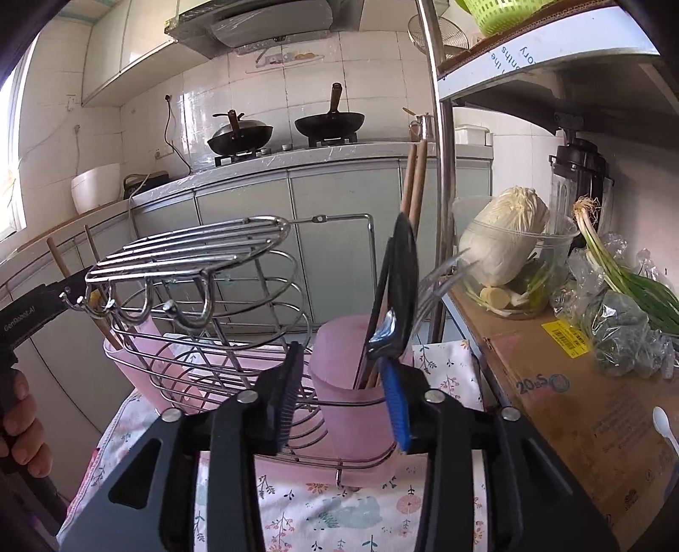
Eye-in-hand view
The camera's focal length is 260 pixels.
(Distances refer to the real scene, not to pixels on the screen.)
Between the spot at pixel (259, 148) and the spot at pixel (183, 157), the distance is 65 centimetres.
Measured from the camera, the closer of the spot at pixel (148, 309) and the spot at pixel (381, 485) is the spot at pixel (148, 309).
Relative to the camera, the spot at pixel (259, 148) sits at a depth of 109 centimetres.
